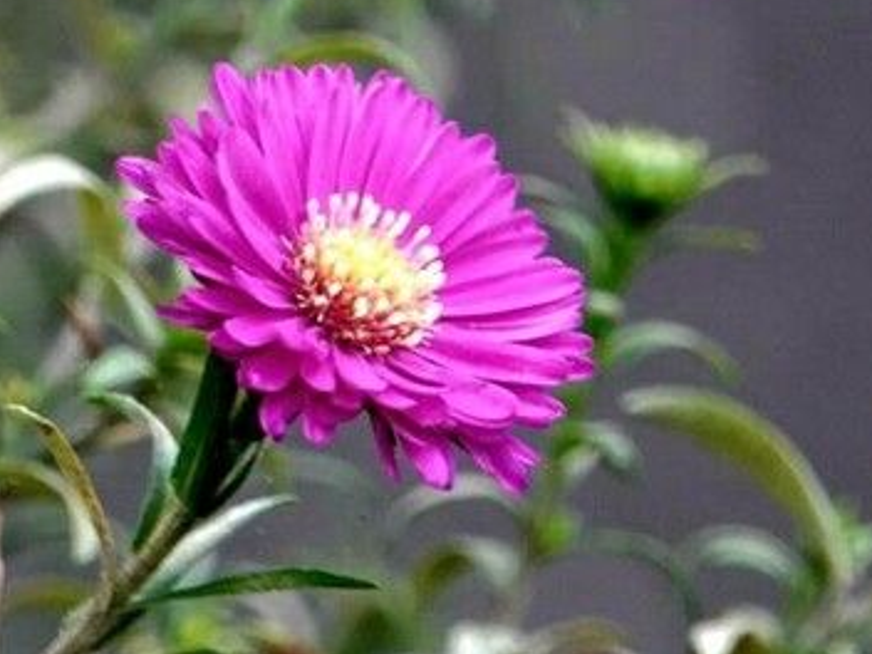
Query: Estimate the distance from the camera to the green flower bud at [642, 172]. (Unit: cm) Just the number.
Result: 33.5
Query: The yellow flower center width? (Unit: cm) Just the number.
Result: 1.1
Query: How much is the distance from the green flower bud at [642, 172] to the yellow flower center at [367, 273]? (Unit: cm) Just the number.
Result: 6.0
